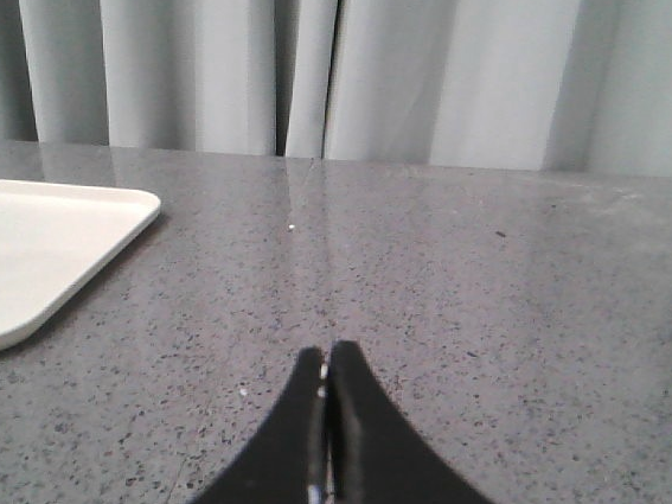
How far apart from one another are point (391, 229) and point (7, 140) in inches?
18.30

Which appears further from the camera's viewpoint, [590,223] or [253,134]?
[253,134]

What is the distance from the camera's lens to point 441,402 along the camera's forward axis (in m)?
0.270

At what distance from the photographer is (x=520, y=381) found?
11.30 inches

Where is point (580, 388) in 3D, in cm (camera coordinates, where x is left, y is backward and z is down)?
(-11.6, -28.4, 6.4)

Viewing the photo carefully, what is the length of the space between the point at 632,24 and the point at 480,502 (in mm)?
663

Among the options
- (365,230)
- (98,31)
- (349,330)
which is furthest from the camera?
(98,31)

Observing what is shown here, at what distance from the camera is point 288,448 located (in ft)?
0.254

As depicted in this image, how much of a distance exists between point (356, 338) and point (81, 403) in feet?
0.446

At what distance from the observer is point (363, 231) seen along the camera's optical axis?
0.452 metres

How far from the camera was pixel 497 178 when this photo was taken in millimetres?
593

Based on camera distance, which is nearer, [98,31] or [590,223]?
[590,223]

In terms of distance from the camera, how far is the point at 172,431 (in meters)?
0.245

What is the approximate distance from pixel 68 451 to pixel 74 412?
2.4cm

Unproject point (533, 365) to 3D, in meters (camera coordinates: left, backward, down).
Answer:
(-0.099, -0.299, 0.057)

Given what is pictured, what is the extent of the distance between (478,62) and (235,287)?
40.3 centimetres

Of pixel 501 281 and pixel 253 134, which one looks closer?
pixel 501 281

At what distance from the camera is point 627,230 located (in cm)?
47.6

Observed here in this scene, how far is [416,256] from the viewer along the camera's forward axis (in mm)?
412

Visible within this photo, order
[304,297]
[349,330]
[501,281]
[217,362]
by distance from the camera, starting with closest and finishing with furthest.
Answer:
[217,362] → [349,330] → [304,297] → [501,281]

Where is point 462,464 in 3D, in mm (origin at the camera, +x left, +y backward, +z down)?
(-50, -236, 83)

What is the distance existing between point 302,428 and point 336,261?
31.8 centimetres

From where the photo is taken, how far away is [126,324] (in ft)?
1.036
